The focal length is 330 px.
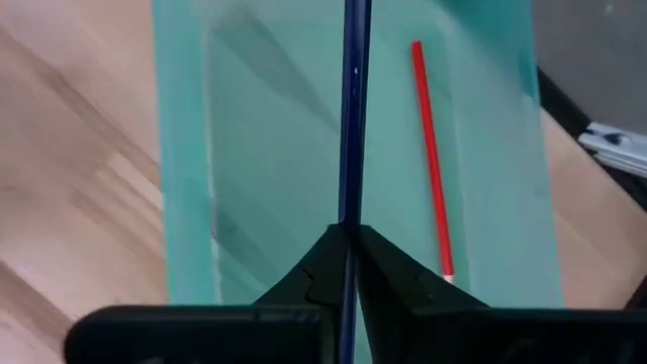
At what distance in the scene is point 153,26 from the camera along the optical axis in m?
0.208

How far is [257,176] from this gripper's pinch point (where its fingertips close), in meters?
0.119

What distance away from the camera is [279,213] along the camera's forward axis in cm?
21.3

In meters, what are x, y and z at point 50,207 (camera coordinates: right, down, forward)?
(-0.164, 0.014, 0.193)

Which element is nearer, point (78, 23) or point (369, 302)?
point (369, 302)

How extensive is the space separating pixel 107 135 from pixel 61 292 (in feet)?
0.317

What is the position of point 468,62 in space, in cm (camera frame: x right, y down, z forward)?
(10.5, -9.0, 23.9)

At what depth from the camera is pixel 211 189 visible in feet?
0.681

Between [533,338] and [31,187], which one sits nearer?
[533,338]

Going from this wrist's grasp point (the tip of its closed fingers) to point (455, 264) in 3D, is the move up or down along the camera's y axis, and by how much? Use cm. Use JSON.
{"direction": "down", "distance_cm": 3.7}

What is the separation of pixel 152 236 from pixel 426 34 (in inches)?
9.09

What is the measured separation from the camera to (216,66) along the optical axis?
213mm

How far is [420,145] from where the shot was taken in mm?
229

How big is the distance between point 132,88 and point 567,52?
1.041ft

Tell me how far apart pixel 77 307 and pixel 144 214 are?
65 mm

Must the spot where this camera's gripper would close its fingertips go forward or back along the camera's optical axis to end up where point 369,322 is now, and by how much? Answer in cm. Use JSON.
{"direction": "back", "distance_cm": 2.5}

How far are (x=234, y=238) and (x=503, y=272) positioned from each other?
0.190m

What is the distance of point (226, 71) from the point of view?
8.41 inches

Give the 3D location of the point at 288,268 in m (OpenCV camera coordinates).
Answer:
(-0.024, 0.054, 0.211)

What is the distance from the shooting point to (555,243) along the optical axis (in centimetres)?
24.1

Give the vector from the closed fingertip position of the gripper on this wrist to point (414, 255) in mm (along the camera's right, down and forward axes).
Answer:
(51, 29, 115)

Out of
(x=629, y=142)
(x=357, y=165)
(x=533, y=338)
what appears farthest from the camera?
(x=629, y=142)

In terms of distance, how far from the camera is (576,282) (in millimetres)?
241

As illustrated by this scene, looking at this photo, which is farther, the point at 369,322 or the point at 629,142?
the point at 629,142

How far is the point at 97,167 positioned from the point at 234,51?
0.112 meters

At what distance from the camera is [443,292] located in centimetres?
6.4

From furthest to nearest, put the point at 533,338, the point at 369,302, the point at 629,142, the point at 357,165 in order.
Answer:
the point at 629,142 > the point at 357,165 > the point at 369,302 > the point at 533,338
